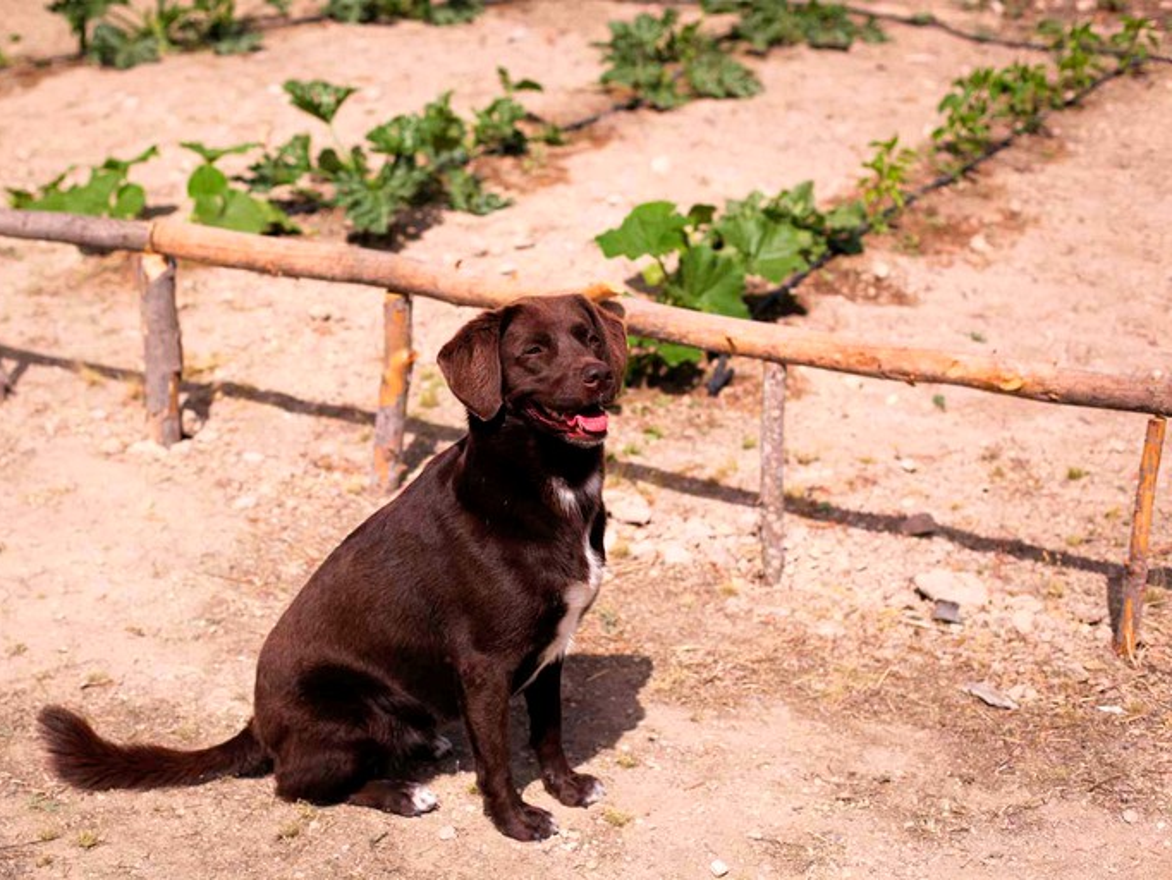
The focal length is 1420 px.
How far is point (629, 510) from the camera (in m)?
6.748
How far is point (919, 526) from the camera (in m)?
6.543
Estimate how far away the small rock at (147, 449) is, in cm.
748.0
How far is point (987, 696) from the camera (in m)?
5.559
